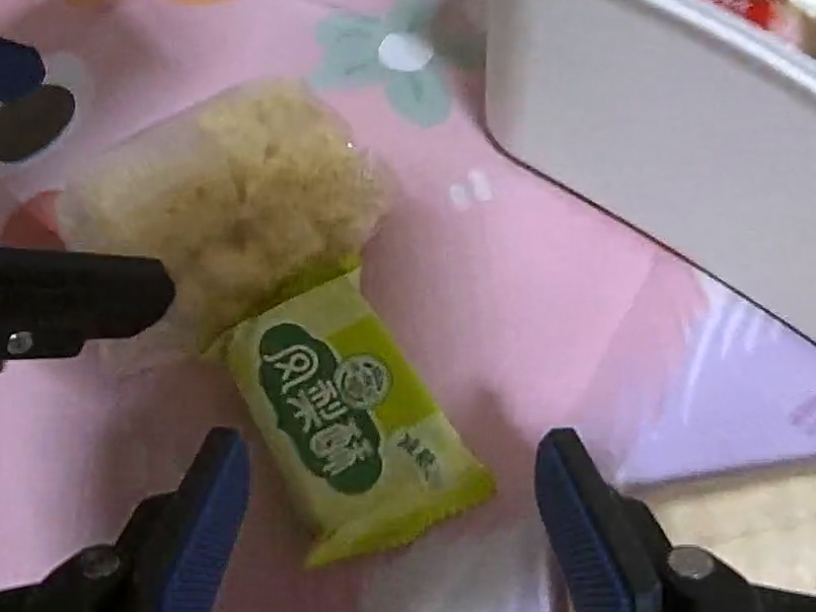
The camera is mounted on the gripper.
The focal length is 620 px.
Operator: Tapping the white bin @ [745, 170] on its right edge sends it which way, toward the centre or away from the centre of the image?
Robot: toward the centre
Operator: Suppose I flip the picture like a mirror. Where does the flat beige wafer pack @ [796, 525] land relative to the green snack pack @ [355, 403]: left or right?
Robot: left
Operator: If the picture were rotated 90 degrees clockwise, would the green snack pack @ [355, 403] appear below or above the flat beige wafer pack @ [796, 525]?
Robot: above
